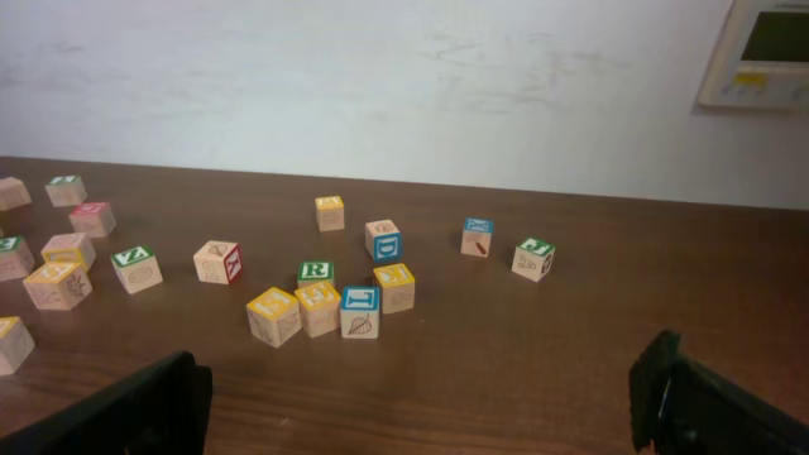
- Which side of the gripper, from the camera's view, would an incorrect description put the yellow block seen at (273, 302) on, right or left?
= right
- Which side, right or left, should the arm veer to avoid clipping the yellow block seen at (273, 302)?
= right
